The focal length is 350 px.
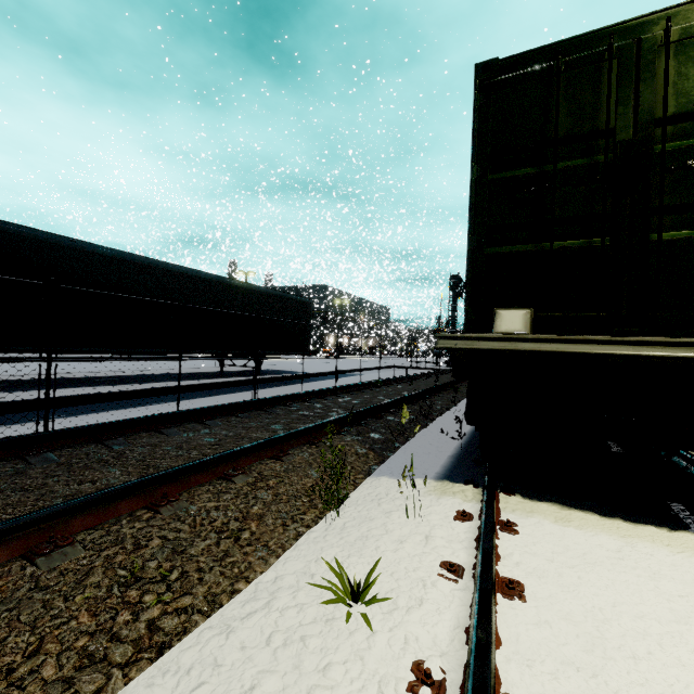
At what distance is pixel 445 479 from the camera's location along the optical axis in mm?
3348

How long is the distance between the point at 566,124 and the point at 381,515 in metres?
3.71

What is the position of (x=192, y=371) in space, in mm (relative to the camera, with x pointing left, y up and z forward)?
(6788, -1072, 15242)

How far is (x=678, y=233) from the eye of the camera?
273cm

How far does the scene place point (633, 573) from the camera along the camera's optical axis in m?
2.05

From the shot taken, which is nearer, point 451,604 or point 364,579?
point 451,604

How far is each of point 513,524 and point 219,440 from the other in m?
3.56

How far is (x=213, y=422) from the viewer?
5.50 metres

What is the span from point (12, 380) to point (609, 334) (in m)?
13.4

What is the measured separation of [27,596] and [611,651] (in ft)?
8.88

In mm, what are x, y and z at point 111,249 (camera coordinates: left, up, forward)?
(6367, 2620, 9367)

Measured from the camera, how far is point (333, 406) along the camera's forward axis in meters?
7.77

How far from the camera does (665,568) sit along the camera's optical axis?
2.10m

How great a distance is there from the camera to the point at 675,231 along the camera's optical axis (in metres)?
2.75

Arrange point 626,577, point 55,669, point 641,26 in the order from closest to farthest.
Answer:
point 55,669
point 626,577
point 641,26

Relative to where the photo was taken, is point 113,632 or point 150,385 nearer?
point 113,632

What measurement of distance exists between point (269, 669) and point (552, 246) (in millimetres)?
3451

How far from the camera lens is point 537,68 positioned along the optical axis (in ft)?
10.4

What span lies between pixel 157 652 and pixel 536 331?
335 cm

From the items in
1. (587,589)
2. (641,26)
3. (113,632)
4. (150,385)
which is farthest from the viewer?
(150,385)

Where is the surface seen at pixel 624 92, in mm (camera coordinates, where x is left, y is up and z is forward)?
(-2305, 2115, 2887)

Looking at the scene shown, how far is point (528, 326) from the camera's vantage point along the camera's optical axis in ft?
9.34

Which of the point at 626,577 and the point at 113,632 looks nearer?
the point at 113,632
